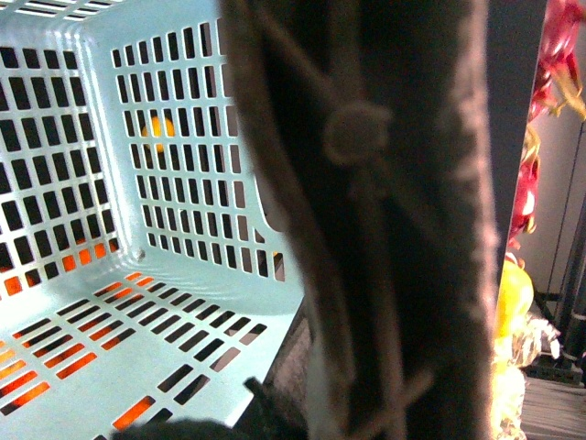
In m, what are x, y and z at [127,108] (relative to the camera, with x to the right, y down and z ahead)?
(-0.140, -0.098, 0.308)

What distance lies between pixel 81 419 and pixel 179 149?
19.7cm

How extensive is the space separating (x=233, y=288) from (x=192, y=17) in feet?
0.676

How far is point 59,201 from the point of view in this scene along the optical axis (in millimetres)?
297

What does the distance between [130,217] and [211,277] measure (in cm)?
9.9

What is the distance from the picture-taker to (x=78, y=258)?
0.316 metres

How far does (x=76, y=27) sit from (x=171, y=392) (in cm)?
27.5

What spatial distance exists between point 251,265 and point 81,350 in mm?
137

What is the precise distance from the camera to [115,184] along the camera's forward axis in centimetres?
32.8

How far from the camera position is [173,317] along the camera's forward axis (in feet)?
0.943

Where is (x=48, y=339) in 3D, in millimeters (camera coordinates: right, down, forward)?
(-182, 86, 270)

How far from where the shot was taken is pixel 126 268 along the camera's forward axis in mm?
347

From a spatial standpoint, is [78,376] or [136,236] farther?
[136,236]

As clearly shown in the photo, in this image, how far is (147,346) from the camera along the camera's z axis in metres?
0.260

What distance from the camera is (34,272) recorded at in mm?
299

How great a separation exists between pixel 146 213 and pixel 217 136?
114mm

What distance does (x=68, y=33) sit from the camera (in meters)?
0.279

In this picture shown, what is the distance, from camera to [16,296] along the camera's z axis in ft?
0.929

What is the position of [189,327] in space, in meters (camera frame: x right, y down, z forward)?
(-0.078, 0.078, 0.277)
